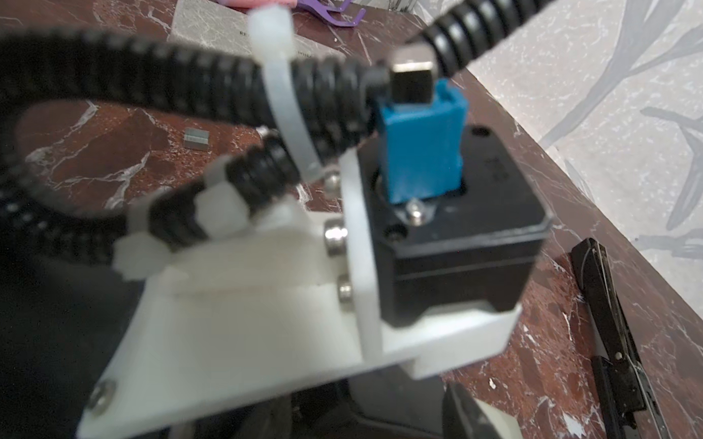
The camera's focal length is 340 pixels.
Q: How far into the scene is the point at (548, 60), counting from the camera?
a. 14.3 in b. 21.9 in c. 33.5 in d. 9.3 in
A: b.
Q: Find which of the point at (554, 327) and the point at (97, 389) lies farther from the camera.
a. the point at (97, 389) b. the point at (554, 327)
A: b.
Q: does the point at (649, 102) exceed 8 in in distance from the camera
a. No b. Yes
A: b.
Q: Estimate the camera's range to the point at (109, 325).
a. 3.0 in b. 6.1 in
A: a.
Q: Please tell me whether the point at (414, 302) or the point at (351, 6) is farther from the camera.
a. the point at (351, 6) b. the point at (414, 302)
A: a.
